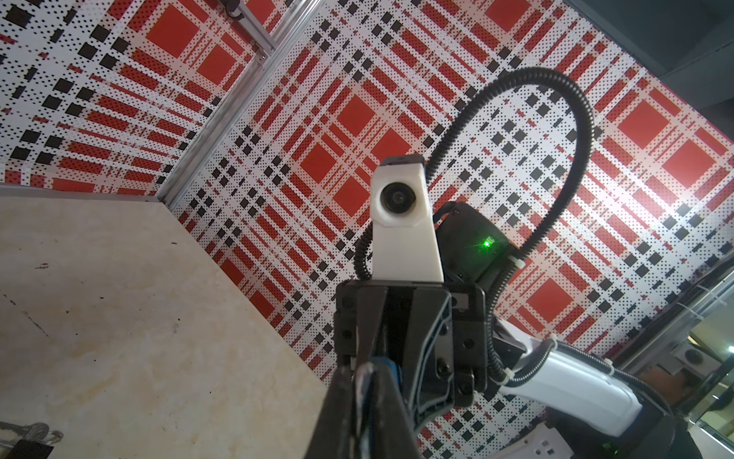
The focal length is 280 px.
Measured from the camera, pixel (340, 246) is 70.4 cm away.
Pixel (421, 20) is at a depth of 64.7 cm.
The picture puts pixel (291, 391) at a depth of 56.8 cm.
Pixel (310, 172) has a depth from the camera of 70.5 cm.
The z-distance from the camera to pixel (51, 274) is 39.5 cm.
